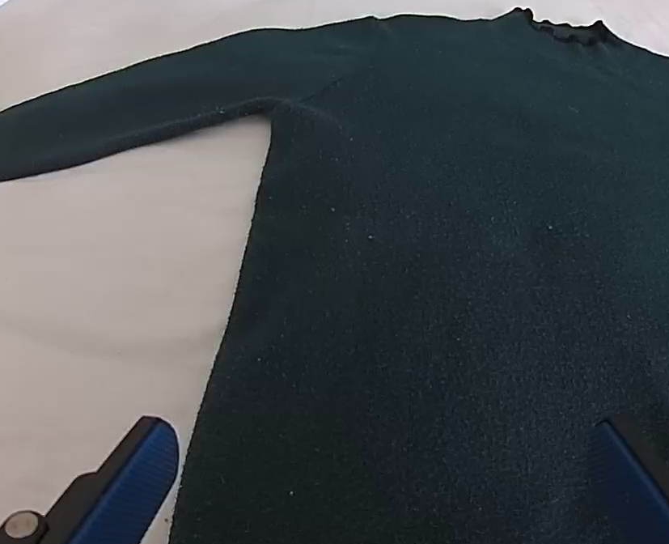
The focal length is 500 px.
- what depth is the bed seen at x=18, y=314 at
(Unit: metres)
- Roughly 0.211 metres
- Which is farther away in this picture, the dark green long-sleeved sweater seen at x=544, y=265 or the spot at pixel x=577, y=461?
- The dark green long-sleeved sweater seen at x=544, y=265
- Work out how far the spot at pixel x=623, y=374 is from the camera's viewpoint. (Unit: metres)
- Roughly 0.181 metres
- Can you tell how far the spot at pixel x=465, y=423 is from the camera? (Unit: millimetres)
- Roughly 172 millimetres
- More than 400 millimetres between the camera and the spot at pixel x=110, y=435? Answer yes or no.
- No
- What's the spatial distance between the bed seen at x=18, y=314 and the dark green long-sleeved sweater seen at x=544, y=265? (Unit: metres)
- Roughly 0.255 metres
